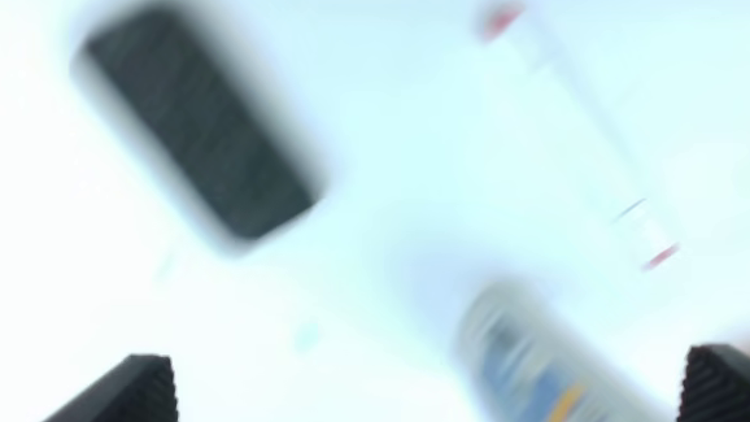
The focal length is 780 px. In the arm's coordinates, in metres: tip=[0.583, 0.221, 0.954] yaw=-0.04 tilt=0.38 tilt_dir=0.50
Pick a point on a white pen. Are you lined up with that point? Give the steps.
White pen: at (578, 134)
Going straight down, the gripper lands at: (239, 151)
Offset right in the image ≈ 0.156 m
Offset up in the image ≈ 0.000 m
Image right, in the arm's axes = (cos(yaw), sin(yaw)) = (cos(-0.04), sin(-0.04)) = (0.999, -0.040)
Image up, in the arm's axes = (-sin(yaw), cos(yaw)) = (0.040, 0.999)
Move = offset right * image right + offset up * image up = 0.156 * (0.999, -0.040) + 0.000 * (0.040, 0.999) = (0.156, -0.006) m
Goal = tip + move = (0.583, 0.221) + (0.156, -0.006) = (0.739, 0.215) m
Distance to move = sqrt(0.156^2 + (-0.006)^2) = 0.156 m
Lined up (within 0.02 m)? 0.156 >= 0.02, so no
